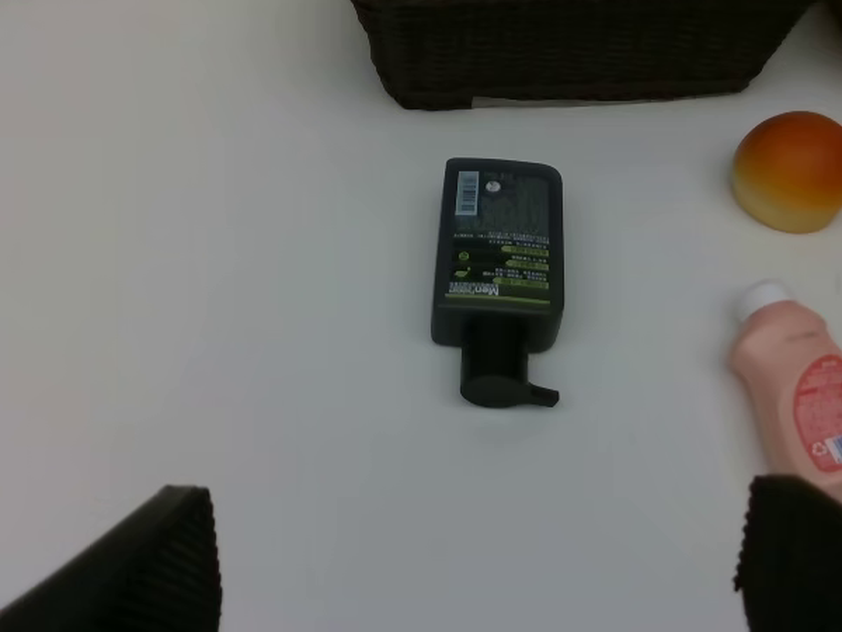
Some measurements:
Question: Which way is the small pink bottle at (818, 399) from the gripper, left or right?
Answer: I'm going with right.

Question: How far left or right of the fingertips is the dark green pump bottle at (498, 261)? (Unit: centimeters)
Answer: 1.9 centimeters right.

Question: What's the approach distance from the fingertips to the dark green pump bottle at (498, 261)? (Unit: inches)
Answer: Estimated 11.4 inches.

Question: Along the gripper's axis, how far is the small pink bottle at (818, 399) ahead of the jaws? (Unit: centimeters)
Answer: Roughly 23.4 centimeters ahead of the tips.

